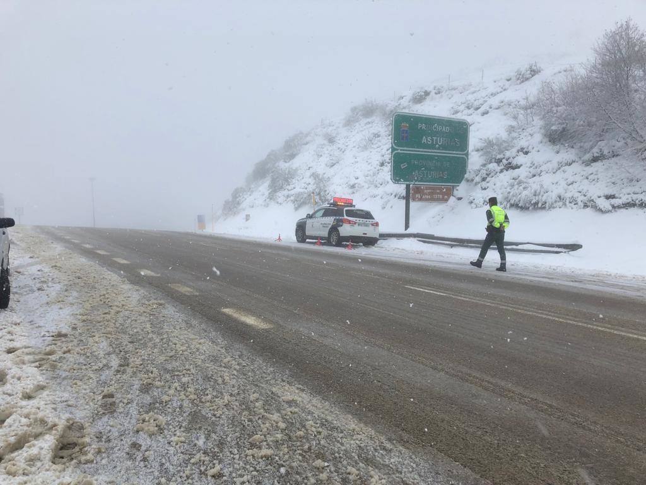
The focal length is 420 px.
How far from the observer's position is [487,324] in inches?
210

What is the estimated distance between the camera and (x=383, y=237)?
19.3 m

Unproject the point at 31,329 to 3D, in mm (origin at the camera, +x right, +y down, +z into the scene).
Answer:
(-3238, 963, 4688)

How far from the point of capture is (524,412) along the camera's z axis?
118 inches

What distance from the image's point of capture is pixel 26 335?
4438 millimetres

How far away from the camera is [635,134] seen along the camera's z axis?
1605 cm

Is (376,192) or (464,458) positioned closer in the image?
(464,458)

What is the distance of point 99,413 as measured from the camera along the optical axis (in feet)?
9.16

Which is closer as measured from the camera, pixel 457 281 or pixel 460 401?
pixel 460 401

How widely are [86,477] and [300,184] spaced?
38308 millimetres

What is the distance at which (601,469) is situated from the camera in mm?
2330

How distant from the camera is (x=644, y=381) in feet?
11.8

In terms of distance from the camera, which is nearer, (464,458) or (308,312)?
(464,458)

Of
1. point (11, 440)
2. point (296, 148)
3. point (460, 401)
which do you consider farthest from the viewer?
point (296, 148)

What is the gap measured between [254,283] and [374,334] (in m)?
3.65

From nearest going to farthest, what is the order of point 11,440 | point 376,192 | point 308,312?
point 11,440
point 308,312
point 376,192

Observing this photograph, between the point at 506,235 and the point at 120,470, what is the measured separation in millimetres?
18797

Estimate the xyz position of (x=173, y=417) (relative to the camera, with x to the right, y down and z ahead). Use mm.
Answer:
(-982, 1147, 2768)

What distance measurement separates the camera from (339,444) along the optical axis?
2523mm

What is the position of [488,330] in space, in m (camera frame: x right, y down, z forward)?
(1.99, 1.06, 5.07)

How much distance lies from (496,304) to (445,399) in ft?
12.7

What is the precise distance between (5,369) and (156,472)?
2111 mm

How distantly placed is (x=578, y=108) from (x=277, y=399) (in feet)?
67.9
